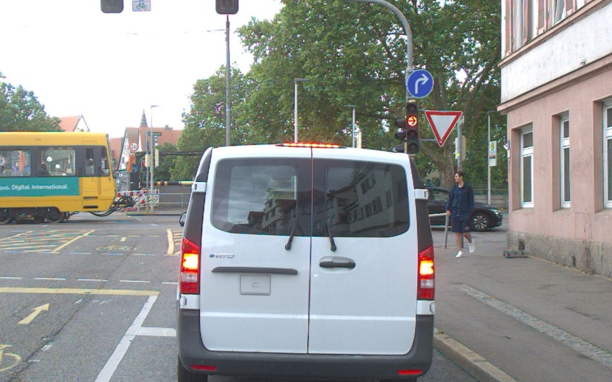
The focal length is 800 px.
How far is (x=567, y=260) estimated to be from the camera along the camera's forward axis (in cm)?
1577

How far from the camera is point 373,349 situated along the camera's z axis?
5.50 metres

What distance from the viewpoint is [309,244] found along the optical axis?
17.8ft

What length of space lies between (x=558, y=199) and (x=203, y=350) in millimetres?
12561

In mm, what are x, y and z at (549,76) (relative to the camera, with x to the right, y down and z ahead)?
(4957, -2230, 16635)

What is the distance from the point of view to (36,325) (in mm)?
8902

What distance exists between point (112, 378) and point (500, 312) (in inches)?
213

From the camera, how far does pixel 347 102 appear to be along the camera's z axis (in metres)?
42.2

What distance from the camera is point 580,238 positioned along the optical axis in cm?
1518

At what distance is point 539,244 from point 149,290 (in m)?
9.14

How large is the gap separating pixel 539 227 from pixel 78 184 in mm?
19463

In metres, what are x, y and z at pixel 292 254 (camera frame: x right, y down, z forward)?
(-0.09, 0.41, 5.42)

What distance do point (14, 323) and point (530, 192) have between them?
1346 centimetres

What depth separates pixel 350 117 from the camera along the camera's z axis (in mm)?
49405

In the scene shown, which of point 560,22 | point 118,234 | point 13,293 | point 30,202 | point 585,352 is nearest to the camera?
point 585,352

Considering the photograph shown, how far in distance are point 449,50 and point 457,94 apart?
10.5m

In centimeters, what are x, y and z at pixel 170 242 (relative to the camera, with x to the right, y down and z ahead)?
(-365, 131, 2138)

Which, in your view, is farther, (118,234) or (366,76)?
(366,76)

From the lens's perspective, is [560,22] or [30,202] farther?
[30,202]

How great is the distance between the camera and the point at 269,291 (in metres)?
5.40

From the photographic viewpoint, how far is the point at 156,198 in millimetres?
47106

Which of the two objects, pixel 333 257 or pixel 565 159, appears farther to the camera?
pixel 565 159

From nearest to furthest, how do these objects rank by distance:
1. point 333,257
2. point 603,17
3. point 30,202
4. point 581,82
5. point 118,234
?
point 333,257 → point 603,17 → point 581,82 → point 118,234 → point 30,202
